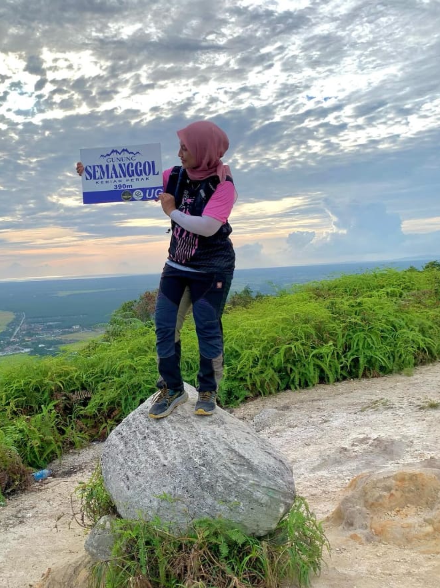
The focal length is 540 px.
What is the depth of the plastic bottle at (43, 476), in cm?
602.3
